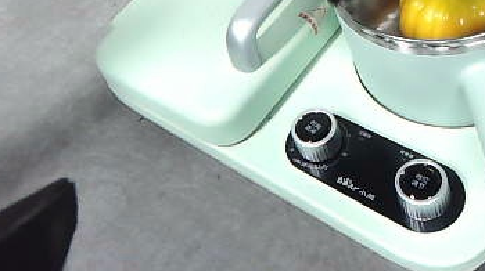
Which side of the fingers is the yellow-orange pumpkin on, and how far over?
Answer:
0.103 m to the right
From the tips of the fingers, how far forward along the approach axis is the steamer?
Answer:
0.254 m
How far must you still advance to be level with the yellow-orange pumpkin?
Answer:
0.312 m
